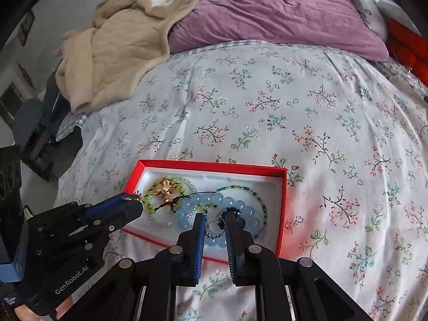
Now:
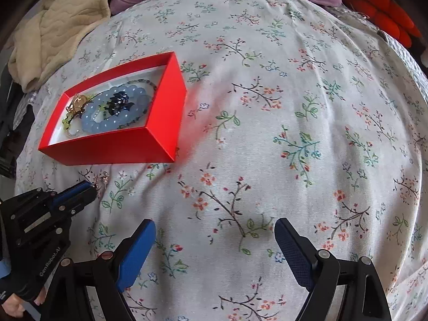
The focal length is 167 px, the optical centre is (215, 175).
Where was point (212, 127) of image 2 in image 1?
[307, 247]
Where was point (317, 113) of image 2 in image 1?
[380, 225]
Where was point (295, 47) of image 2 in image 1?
[369, 143]
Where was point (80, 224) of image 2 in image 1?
hidden
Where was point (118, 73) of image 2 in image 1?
[217, 168]
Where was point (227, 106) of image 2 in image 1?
[319, 225]
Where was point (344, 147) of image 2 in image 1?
[391, 252]
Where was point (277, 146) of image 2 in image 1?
[348, 260]
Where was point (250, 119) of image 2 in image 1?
[335, 237]
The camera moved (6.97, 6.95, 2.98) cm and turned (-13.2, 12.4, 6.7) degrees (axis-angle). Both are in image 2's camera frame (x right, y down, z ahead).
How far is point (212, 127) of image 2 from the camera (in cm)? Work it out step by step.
Same point in image 1: (307, 247)
Lens distortion: too large to triangulate
Depth by eye ≈ 14.6 cm
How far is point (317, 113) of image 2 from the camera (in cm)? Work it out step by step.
Same point in image 1: (380, 225)
Lens distortion: too large to triangulate
Depth by eye ≈ 14.1 cm
